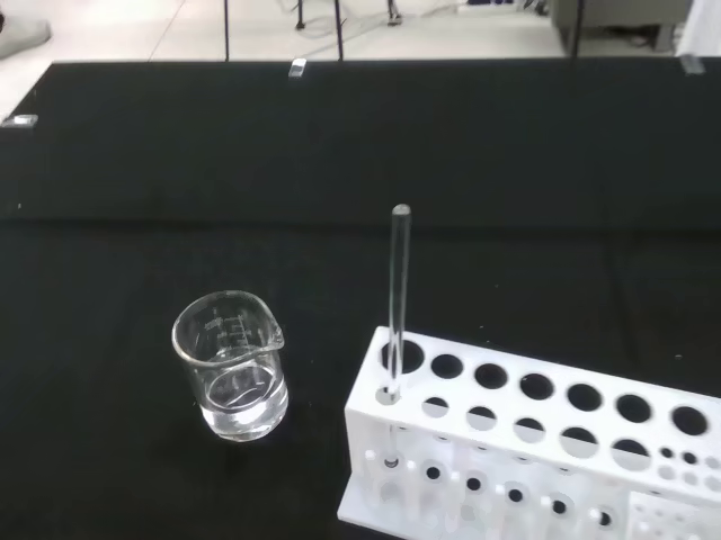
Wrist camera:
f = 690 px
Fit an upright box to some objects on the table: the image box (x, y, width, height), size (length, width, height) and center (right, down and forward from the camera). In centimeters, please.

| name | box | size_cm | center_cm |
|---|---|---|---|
| clear glass beaker | [172, 290, 116, 151] | [6.7, 6.6, 9.7] | [-9.0, 7.2, 50.2] |

